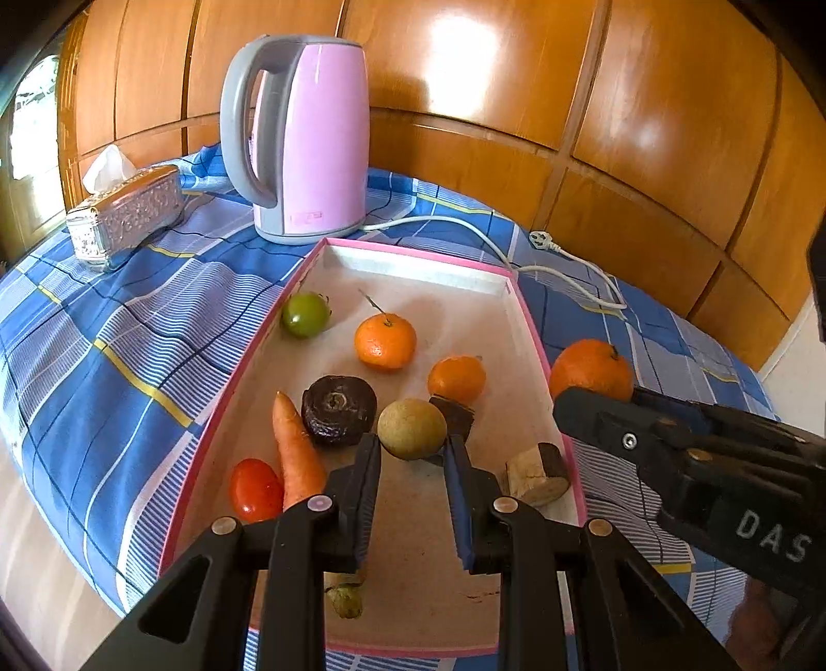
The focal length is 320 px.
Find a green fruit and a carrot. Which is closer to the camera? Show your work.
Green fruit: at (304, 315), depth: about 20.3 cm
Carrot: at (295, 454), depth: about 13.5 cm
Comparison: 13.5 < 20.3
Closer to the camera: carrot
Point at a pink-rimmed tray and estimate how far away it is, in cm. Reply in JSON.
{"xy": [526, 315], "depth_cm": 24.5}
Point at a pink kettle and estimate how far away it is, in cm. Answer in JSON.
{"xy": [304, 139], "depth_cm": 24.1}
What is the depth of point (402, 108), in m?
0.375
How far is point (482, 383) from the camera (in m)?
0.193
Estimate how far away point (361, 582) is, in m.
0.101
